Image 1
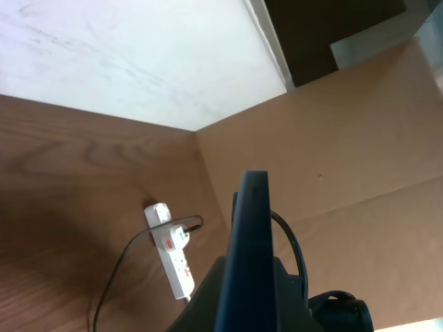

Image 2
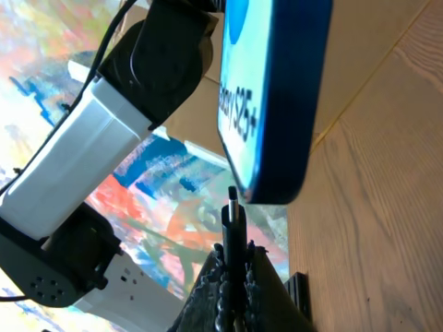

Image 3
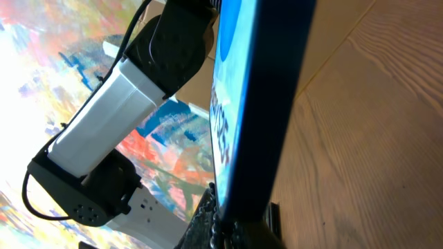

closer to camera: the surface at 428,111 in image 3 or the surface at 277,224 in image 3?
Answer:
The surface at 428,111 in image 3.
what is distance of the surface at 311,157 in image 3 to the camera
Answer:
55.8 cm.
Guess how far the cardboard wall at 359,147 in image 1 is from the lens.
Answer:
88.4 cm.
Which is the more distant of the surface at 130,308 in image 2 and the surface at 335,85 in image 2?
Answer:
The surface at 335,85 in image 2.
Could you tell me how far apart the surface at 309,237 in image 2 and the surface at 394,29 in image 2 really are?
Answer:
49.9 cm.
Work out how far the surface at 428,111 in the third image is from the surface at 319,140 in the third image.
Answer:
24.5 cm.
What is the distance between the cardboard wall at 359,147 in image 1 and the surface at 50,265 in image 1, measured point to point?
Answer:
82.0 cm.
